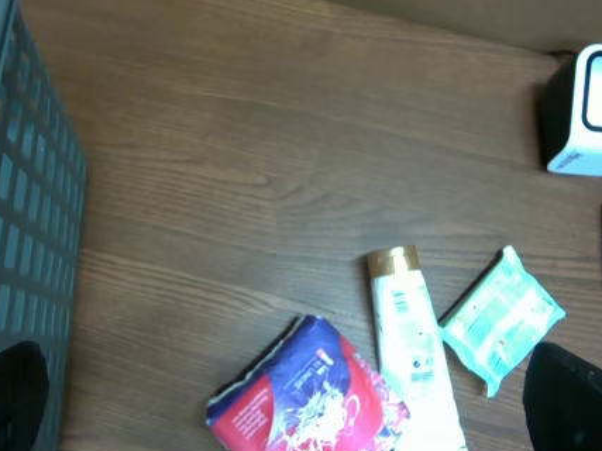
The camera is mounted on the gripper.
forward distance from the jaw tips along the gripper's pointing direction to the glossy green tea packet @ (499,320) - 28.4 cm
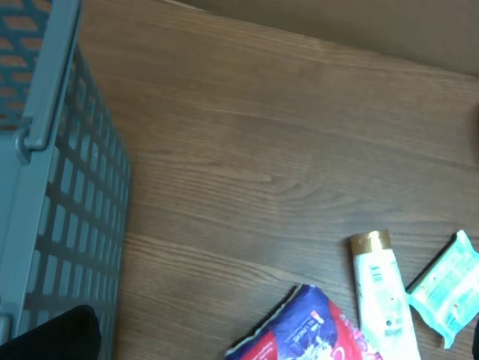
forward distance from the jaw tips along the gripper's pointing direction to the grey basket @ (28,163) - 11.8 cm
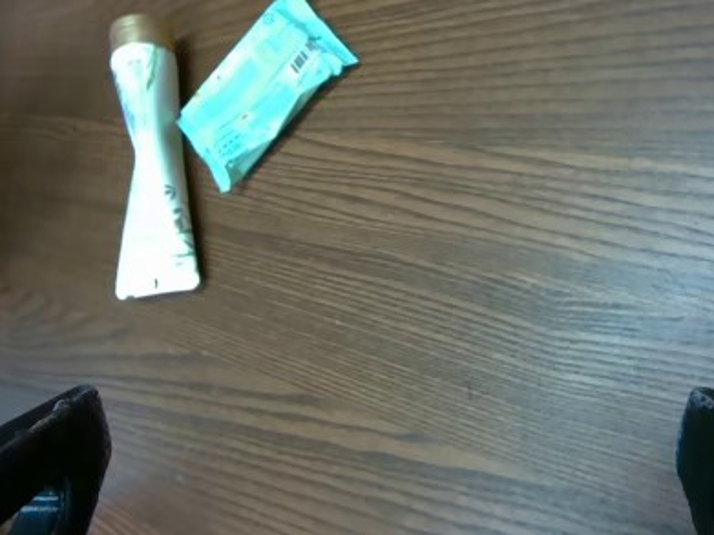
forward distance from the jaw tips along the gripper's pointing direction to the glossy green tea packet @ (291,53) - 33.5 cm
